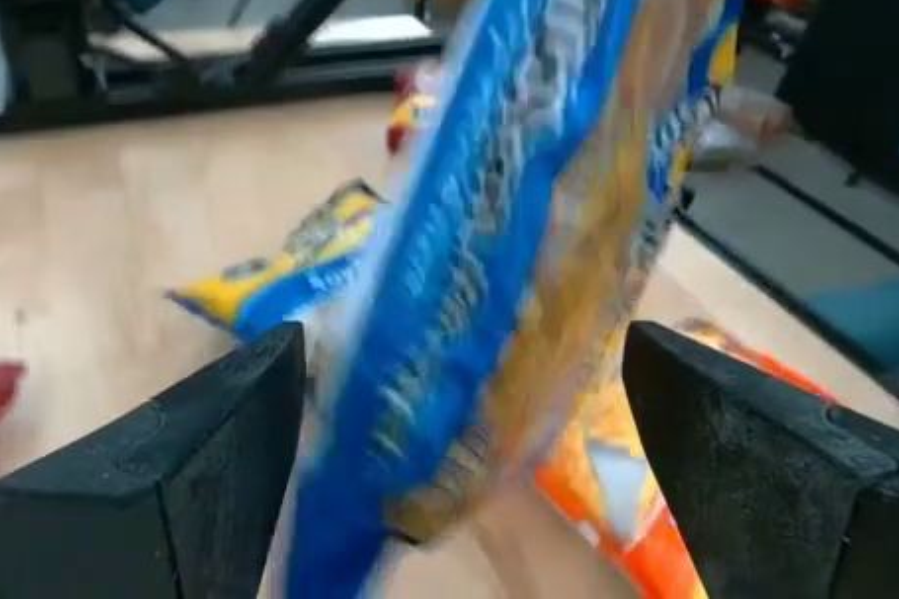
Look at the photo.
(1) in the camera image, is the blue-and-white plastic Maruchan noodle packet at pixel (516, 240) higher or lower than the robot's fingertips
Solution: higher
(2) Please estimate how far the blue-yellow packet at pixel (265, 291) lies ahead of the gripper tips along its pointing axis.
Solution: 15.9 centimeters
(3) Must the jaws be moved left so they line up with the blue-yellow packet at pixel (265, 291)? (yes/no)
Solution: yes
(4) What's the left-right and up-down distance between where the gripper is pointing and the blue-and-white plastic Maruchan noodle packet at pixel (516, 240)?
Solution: 0.4 centimeters right / 2.7 centimeters up
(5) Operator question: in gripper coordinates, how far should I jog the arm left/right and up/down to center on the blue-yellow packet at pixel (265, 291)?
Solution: 7.5 centimeters left / 5.7 centimeters down
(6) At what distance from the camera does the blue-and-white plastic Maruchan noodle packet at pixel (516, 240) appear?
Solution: 8.7 centimeters
